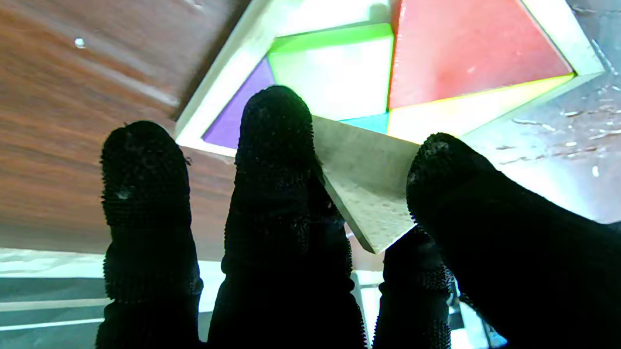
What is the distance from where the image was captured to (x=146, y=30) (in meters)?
0.125

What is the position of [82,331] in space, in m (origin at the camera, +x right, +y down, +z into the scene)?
(-0.264, 0.182, 0.371)

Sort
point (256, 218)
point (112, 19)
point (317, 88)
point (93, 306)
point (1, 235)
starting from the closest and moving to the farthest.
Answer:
point (256, 218)
point (112, 19)
point (317, 88)
point (1, 235)
point (93, 306)

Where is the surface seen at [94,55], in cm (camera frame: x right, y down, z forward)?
(-8.8, -4.8, 13.3)

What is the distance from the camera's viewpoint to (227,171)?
0.792 ft

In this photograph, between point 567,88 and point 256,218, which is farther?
point 567,88

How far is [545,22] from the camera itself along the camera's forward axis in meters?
0.125

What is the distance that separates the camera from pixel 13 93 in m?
0.146

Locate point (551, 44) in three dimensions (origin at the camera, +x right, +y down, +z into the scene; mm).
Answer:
(105, -57, 137)

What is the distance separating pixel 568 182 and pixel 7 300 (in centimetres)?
62.4

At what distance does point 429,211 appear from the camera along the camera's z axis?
74 mm

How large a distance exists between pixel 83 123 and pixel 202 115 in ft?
0.226

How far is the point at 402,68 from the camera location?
141 millimetres

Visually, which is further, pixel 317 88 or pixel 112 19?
pixel 317 88

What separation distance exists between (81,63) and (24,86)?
33mm

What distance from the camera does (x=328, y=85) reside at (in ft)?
0.482

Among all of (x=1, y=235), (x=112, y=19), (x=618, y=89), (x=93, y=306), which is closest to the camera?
(x=112, y=19)

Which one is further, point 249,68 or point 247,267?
point 249,68

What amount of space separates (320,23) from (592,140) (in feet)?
0.906

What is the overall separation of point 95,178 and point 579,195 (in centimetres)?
53.8

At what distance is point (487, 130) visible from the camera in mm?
225

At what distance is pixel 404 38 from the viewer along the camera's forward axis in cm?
12.6

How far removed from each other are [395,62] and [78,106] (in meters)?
0.151
